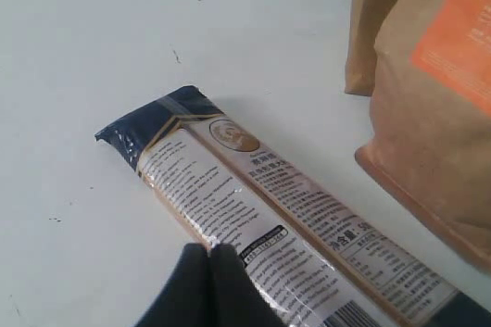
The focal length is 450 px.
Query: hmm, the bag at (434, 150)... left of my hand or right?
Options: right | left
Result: right
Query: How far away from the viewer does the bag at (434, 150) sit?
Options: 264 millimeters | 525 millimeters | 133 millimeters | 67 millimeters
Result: 264 millimeters
